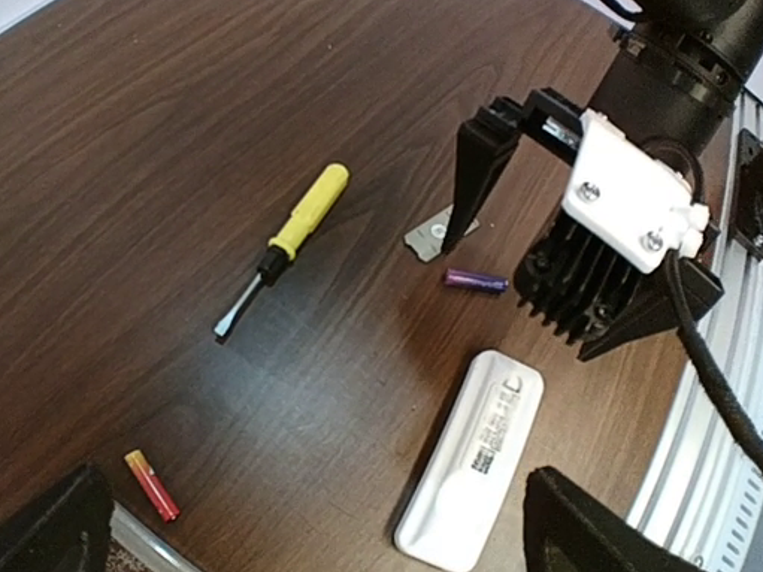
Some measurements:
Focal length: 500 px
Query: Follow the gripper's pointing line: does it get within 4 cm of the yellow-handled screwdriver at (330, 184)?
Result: Yep
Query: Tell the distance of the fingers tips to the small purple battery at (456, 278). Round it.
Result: Approximately 25 cm.
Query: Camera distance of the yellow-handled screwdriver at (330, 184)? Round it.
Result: Depth: 35 cm.
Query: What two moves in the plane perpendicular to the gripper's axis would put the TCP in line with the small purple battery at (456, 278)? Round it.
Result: It's 9 cm right and 7 cm down in the gripper's frame.
